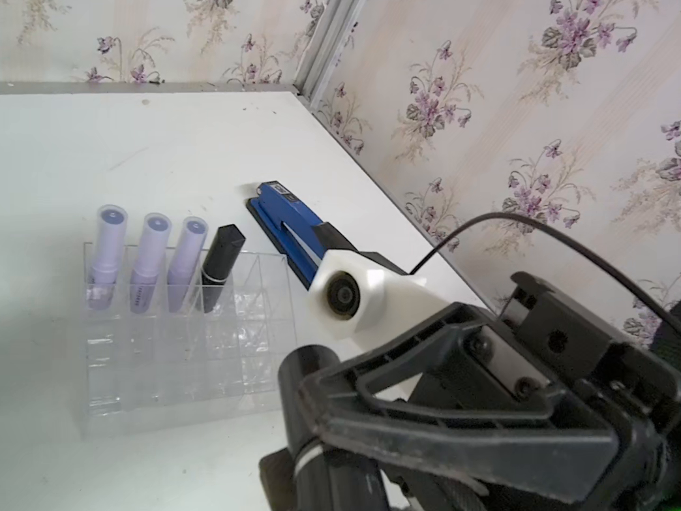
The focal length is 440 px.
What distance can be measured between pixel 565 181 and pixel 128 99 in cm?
57.1

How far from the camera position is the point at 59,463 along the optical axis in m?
0.269

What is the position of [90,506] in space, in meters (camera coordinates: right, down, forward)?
(-0.151, 0.143, 0.262)

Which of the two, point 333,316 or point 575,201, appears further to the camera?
point 575,201

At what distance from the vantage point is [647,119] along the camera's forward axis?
545 mm

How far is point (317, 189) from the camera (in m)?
0.596

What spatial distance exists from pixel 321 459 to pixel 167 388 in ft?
0.883

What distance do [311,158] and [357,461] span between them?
1.862 ft

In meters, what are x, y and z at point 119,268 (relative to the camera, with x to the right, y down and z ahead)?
(-0.146, 0.009, 0.297)

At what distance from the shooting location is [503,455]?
10.3cm

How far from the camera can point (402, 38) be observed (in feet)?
2.323

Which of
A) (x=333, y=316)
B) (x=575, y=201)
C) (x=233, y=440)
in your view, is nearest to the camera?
(x=333, y=316)

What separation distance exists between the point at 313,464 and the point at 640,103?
62.9 centimetres

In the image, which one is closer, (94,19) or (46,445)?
(46,445)

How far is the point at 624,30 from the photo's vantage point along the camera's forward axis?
21.28 inches

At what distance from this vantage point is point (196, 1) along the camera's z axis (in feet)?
1.906

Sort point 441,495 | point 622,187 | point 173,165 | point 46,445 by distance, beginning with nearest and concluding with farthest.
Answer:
point 441,495 → point 46,445 → point 173,165 → point 622,187

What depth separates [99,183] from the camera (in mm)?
427

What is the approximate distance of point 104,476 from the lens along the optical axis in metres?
0.275

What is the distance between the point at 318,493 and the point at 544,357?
0.294 feet

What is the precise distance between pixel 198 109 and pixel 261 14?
0.190 m

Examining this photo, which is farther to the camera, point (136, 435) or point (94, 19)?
point (94, 19)

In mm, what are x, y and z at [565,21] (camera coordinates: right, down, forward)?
(291, -280, 574)
